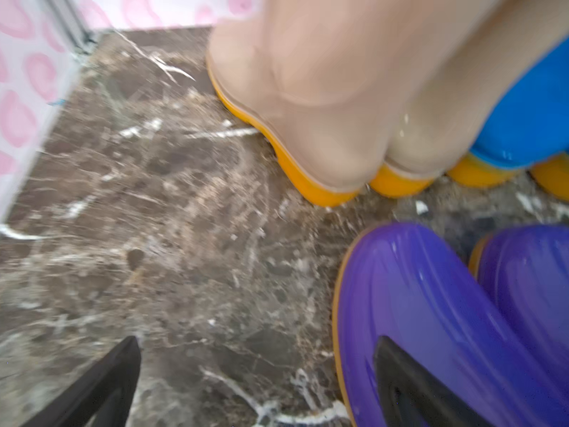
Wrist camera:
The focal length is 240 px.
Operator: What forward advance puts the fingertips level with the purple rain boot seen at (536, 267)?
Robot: 0.045 metres
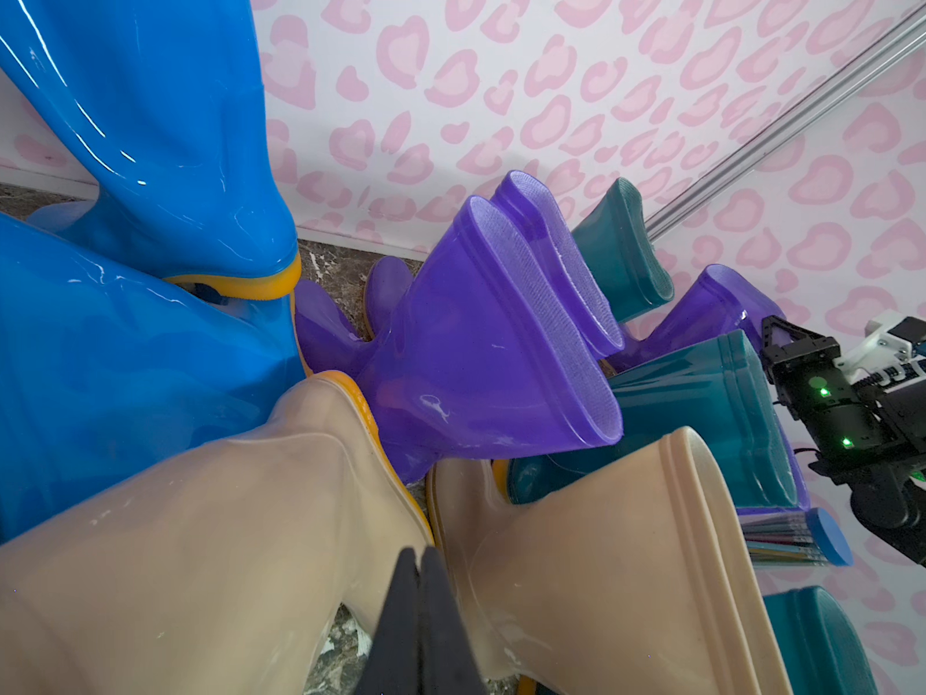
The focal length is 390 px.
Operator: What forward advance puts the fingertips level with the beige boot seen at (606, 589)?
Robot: 0.099 metres
